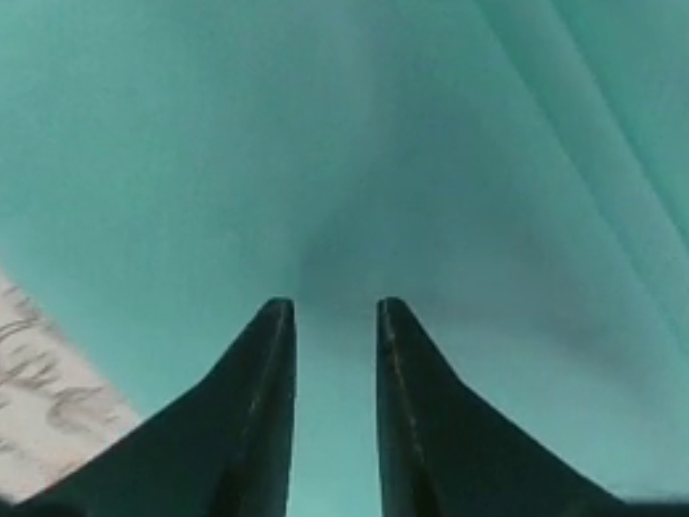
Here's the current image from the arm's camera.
- I'd like to know which is nearer the camera: the surface at column 470, row 54 or the surface at column 459, row 478. Return JSON.
- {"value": "surface at column 459, row 478"}
- Can you tell if the surface at column 565, row 497 is closer to the camera than the surface at column 512, row 351? Return JSON.
- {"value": true}
- How far are the surface at column 565, row 497 and the surface at column 30, row 475 from each other (millimetres)? Return JSON.
- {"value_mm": 170}
- The surface at column 30, row 475 — depth (millimetres)? Return JSON.
- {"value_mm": 226}
- Could you estimate how far the surface at column 131, row 110 is from the camera (millimetres)? Return JSON.
- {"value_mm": 150}
- Calculate the distance from the surface at column 470, row 54 to the surface at column 131, row 110. (in millimetres) Return JSON.
- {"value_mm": 51}
- Depth of the surface at column 544, row 200 from the viewer (millimetres)? Return JSON.
- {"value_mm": 138}
